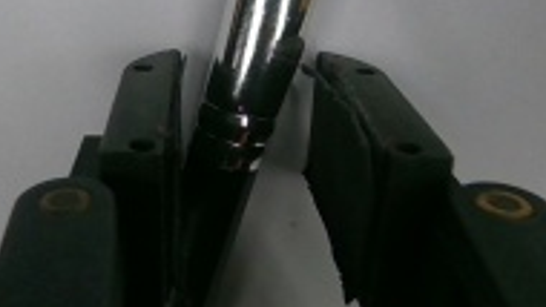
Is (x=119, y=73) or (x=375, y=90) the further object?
(x=119, y=73)

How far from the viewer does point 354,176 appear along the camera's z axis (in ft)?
0.264

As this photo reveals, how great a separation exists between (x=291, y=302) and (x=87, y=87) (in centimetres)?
5.5

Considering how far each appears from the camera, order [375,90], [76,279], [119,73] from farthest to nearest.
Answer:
[119,73] > [375,90] > [76,279]

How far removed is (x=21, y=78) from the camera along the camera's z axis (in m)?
0.106

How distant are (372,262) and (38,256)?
39 millimetres

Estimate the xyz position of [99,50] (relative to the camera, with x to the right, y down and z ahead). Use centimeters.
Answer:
(-3.1, -1.8, 10.6)

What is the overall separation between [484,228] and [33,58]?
78mm

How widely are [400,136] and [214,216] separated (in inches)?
1.28

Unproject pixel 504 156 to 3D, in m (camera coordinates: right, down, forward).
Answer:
(0.041, 0.000, 0.118)

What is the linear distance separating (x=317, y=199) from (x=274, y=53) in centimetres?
2.3

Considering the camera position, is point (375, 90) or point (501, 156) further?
point (501, 156)

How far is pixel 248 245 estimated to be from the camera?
0.118 m

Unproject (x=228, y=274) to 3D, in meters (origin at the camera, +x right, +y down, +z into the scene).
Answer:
(-0.009, 0.022, 0.120)

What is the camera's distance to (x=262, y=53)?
8.7 cm

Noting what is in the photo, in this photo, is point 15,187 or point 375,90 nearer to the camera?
point 375,90

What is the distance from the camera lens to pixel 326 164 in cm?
9.1

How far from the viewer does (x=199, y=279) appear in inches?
3.85

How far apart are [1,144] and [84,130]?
0.62 inches

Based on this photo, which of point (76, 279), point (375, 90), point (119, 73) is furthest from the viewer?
point (119, 73)

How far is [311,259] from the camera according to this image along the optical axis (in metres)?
0.120

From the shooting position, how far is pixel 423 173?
0.073m

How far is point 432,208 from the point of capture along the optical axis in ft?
0.246
